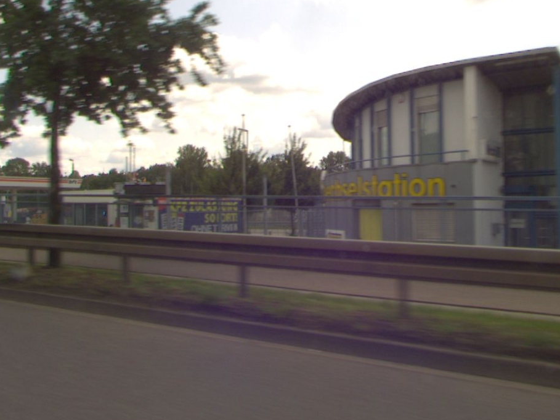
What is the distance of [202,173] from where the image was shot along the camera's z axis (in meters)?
36.5

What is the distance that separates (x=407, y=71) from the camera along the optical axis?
19547 mm

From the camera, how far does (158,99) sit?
434 inches

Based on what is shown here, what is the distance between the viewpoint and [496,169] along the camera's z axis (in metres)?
19.4

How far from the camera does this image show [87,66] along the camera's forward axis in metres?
10.6

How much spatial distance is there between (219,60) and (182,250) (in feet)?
11.1

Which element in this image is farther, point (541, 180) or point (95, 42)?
point (541, 180)

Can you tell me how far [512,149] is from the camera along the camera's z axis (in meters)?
19.7

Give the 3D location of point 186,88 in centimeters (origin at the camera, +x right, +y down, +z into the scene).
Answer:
(-149, -189, 985)

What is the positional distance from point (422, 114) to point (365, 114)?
334 cm

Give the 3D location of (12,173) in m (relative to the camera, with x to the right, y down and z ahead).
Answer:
(-23.92, -3.15, 56.18)

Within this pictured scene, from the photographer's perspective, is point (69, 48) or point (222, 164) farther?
point (222, 164)

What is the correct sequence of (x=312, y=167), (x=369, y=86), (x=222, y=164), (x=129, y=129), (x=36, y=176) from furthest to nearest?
(x=36, y=176) > (x=312, y=167) > (x=222, y=164) > (x=369, y=86) > (x=129, y=129)

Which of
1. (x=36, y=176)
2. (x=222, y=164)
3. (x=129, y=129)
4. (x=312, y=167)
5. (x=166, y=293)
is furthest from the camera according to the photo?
(x=36, y=176)

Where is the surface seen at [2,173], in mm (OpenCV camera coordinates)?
(-24352, -3107, 55305)

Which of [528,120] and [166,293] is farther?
[528,120]

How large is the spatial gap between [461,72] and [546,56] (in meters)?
2.69

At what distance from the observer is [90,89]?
38.3 feet

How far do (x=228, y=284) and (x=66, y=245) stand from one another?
7.27ft

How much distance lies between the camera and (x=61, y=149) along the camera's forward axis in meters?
9.63

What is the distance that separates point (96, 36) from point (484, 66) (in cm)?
1276

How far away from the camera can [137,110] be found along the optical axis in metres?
11.8

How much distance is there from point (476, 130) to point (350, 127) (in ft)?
29.6
